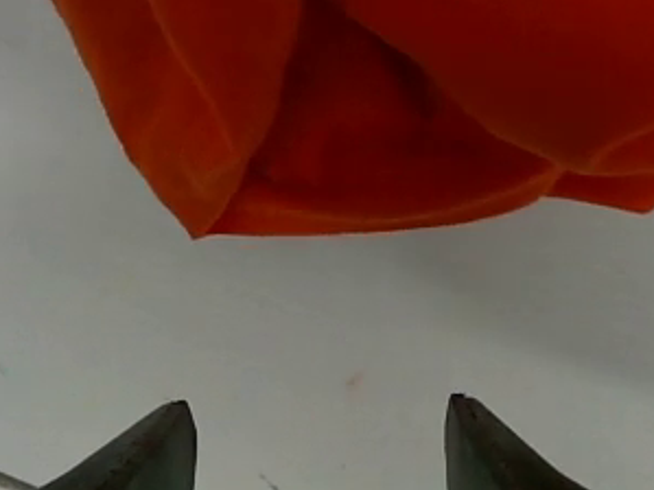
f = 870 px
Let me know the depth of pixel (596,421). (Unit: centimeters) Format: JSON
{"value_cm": 22.3}
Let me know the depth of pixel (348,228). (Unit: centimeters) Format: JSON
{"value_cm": 15.3}
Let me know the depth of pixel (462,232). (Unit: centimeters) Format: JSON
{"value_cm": 20.2}
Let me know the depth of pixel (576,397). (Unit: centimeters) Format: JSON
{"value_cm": 21.9}
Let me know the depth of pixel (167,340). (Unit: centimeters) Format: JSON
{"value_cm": 26.7}
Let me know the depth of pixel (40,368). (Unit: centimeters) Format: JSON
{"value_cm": 30.3}
